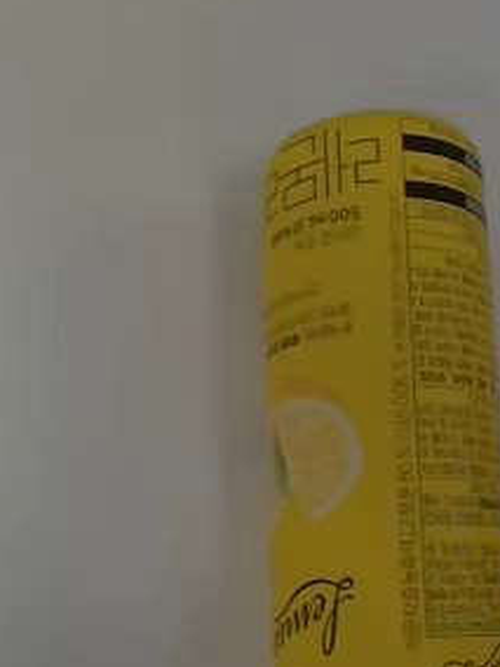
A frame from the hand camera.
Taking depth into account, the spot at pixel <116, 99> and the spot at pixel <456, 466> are 17 cm apart.
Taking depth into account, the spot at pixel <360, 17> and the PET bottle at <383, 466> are 18 cm apart.
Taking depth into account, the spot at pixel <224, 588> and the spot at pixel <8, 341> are 10 cm apart.
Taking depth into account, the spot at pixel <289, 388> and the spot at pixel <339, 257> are 4 cm apart.
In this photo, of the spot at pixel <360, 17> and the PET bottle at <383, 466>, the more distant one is the spot at pixel <360, 17>.
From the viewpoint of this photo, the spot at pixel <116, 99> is 31 cm away.
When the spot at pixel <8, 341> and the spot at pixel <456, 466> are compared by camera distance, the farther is the spot at pixel <8, 341>.
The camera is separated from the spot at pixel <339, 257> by 24 cm.
